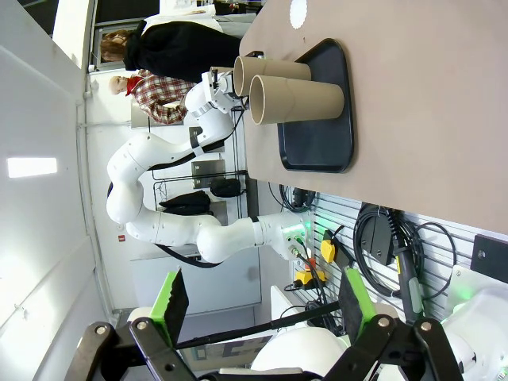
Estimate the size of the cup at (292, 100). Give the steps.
Real span: about 17.2 cm
Endpoints: (250, 100), (344, 100)
Apparent span = 344 - 250 = 94 px
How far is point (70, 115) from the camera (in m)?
3.278
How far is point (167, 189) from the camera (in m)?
4.212
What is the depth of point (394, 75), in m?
0.356
